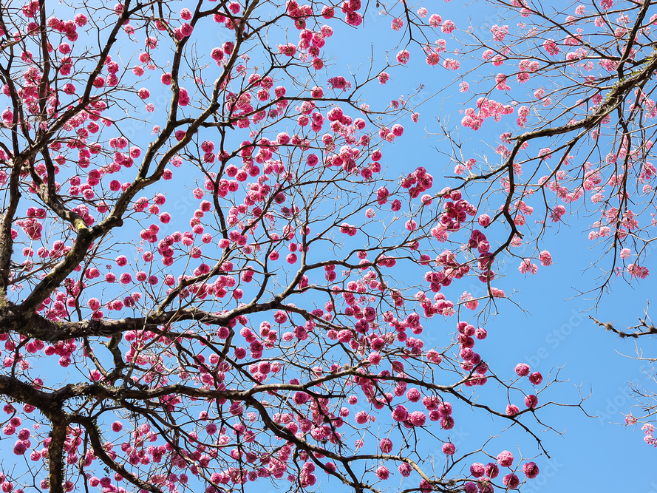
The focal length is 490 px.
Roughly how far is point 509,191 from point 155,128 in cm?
538

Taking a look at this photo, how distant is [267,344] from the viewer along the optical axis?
517cm

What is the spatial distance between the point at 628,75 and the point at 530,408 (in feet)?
10.0

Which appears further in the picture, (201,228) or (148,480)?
(201,228)

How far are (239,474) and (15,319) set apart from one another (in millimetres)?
2663

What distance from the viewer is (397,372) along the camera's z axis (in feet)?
16.9

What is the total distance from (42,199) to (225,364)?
260 cm

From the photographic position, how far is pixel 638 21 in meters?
3.49

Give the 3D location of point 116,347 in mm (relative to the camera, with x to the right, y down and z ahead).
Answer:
(-2336, 1107, 5390)

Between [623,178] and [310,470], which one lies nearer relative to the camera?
[623,178]

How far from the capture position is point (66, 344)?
5.96m

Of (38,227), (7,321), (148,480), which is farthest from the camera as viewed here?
(38,227)

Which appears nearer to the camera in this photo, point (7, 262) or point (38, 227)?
point (7, 262)

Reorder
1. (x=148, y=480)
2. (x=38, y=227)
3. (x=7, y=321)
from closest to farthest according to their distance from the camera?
(x=7, y=321)
(x=148, y=480)
(x=38, y=227)

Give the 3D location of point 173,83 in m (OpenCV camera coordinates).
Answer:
(-1.52, -1.59, 4.79)

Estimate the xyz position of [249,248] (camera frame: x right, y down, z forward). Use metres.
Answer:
(-0.89, 0.03, 5.50)

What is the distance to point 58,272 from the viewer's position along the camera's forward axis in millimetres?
4273

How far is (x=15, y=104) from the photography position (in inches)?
186

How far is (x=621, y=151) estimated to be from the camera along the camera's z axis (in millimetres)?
4876

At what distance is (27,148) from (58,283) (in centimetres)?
130

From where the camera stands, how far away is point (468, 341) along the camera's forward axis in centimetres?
532

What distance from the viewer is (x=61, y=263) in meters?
4.30

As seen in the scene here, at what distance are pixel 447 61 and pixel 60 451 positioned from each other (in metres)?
7.00
